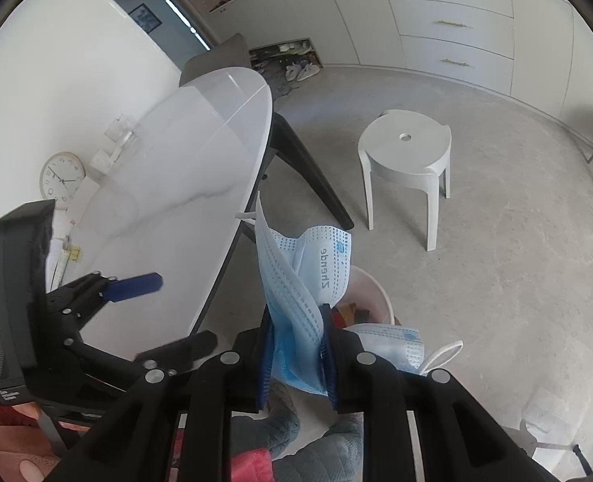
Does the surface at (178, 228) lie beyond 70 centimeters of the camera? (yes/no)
no
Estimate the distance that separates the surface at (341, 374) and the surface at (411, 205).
107.5 centimeters
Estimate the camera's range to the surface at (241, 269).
119.2 centimeters
